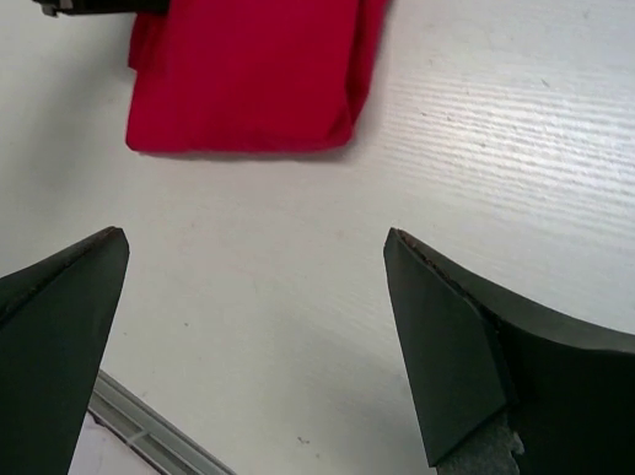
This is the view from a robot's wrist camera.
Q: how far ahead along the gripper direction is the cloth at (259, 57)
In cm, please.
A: Around 18.3cm.
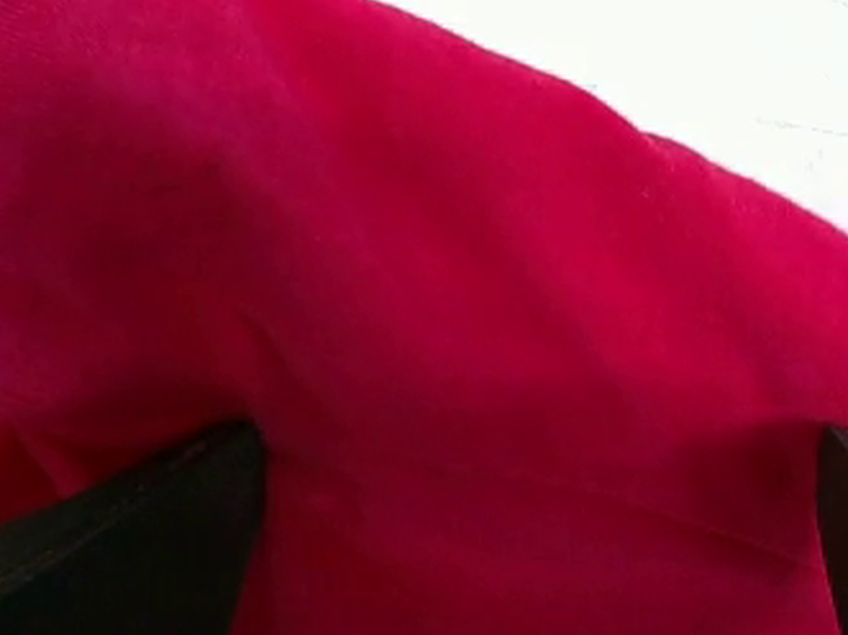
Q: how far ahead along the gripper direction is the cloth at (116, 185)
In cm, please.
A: Around 0.7cm.
